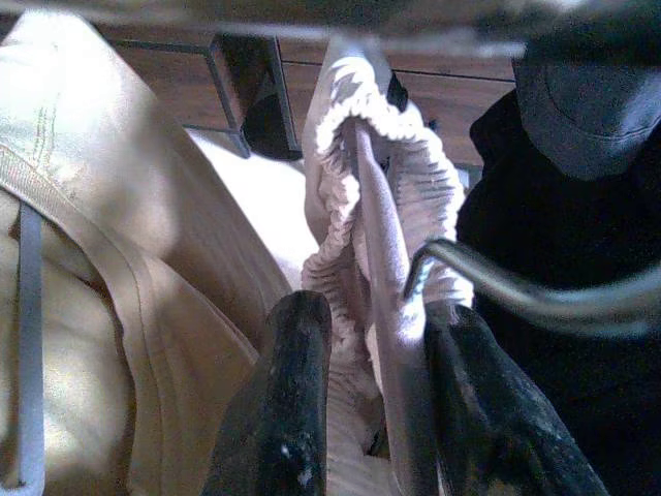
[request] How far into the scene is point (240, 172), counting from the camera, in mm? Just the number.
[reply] 971
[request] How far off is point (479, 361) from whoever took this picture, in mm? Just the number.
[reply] 70
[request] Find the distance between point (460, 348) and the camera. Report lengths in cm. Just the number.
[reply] 7
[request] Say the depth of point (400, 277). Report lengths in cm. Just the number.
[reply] 9
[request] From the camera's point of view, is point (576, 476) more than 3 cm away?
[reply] yes
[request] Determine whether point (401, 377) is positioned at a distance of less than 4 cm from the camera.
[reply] no
